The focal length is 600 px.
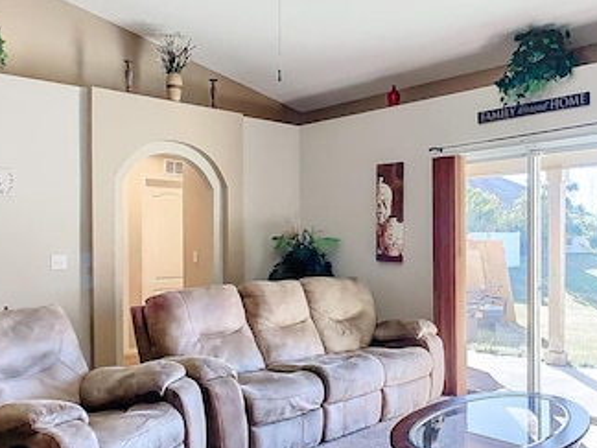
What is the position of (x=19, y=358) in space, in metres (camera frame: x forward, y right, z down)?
(3.03, -1.38, 0.67)

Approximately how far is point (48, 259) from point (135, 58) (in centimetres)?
208

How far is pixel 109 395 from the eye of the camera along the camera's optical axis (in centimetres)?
311

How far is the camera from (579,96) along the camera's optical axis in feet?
14.1

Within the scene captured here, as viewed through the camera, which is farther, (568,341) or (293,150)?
(293,150)

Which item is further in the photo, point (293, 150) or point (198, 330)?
point (293, 150)

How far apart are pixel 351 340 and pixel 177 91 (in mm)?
2816

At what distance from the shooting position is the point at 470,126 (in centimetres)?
500

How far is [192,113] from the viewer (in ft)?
18.9

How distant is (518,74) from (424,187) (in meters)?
1.28

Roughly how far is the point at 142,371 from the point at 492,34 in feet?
12.0

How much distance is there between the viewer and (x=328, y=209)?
6217 millimetres

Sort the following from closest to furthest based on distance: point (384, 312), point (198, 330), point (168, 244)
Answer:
point (198, 330) → point (384, 312) → point (168, 244)

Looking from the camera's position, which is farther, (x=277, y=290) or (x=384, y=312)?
(x=384, y=312)

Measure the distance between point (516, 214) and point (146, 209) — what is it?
4420 mm

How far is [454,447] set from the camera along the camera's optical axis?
2.50m

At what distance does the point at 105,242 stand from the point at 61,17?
1981mm

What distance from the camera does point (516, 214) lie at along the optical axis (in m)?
4.76

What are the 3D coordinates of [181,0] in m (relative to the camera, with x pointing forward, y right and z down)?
(5.05, -0.95, -1.81)

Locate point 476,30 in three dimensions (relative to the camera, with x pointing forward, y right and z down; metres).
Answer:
(4.75, 1.41, -1.52)

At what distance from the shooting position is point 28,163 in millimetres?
4842

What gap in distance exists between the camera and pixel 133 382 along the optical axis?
3102 millimetres

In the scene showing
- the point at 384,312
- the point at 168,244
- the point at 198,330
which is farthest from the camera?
the point at 168,244
